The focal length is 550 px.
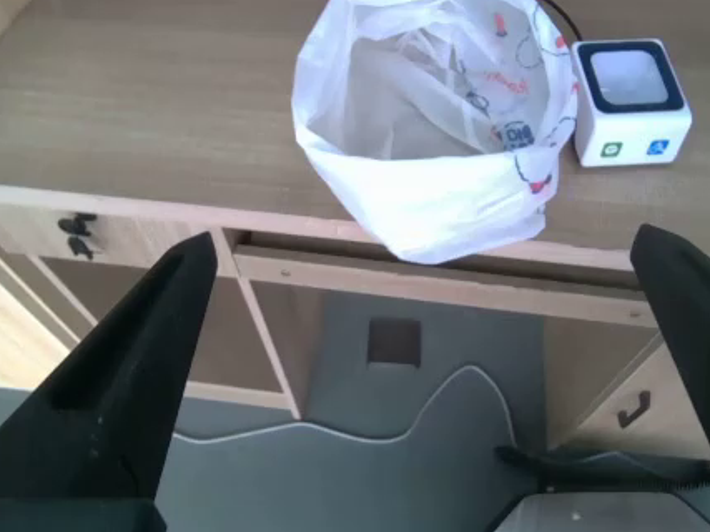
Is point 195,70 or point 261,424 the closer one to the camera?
point 195,70

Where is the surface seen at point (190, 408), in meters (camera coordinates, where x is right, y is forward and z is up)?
(-0.322, 1.099, -0.280)

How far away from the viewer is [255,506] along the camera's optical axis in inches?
39.34

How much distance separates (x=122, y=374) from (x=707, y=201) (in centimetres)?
54.6

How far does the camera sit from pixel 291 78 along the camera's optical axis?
59.4 cm

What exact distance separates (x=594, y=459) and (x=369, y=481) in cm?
41.6

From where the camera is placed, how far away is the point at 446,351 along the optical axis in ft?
3.771

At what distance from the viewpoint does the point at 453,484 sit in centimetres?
100.5

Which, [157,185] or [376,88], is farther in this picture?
[376,88]

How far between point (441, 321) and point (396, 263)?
2.112 feet

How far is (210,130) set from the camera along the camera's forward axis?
0.550 meters

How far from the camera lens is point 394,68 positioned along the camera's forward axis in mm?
583

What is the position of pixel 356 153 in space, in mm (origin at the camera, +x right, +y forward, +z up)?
(1, 517, 102)

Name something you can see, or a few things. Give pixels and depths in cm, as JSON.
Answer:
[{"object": "light wooden tabletop", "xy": [87, 112], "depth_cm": 56.8}]

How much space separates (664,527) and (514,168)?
0.661m

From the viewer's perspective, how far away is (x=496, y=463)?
1023 millimetres

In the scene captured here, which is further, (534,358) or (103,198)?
(534,358)

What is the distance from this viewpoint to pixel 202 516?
994mm
